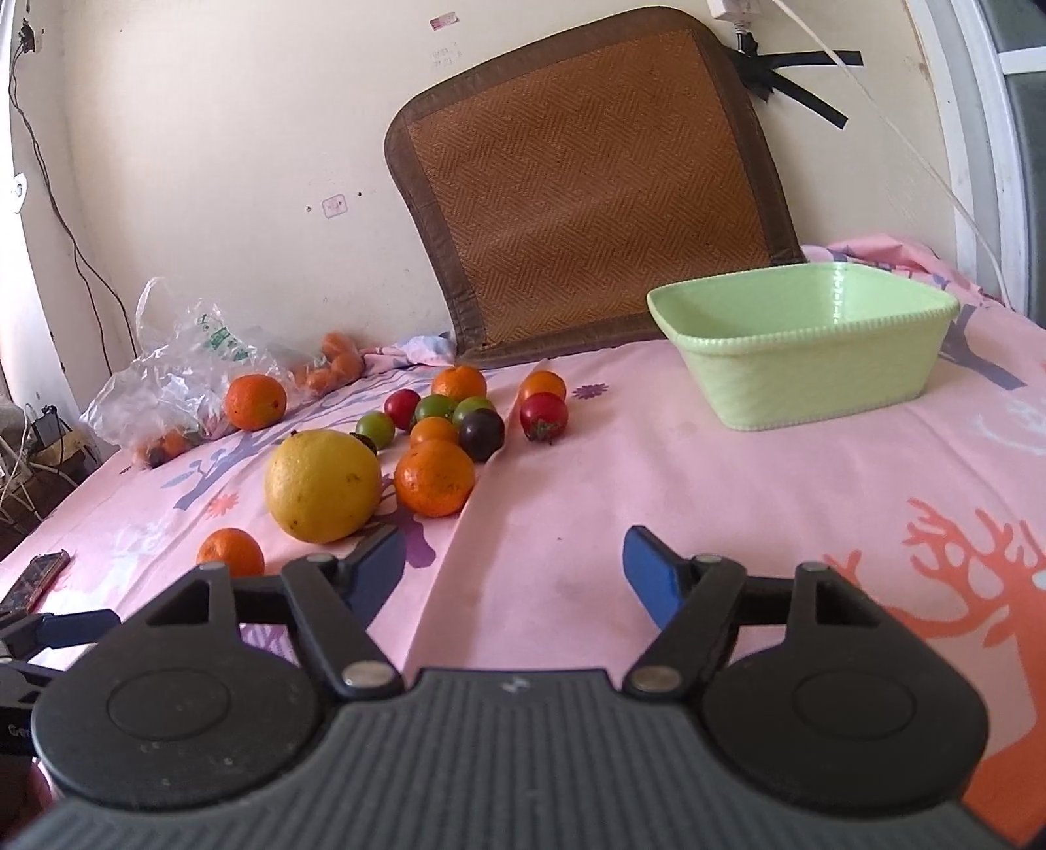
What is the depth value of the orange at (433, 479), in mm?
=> 229 millimetres.
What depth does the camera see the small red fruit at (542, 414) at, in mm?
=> 278 millimetres.
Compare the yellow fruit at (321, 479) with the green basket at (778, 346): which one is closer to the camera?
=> The green basket.
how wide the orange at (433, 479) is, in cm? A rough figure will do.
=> 4 centimetres.
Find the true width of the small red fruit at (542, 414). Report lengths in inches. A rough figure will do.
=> 1 inch.
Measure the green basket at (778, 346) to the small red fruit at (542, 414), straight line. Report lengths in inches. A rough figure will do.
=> 5 inches.
